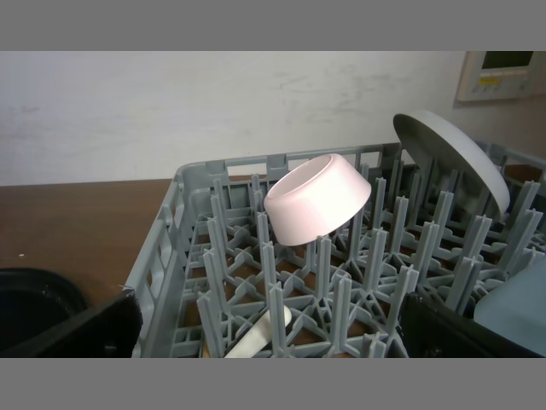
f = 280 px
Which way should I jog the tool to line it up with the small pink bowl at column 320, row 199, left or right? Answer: Right!
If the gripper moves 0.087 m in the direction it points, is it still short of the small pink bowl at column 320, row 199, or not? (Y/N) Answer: Y
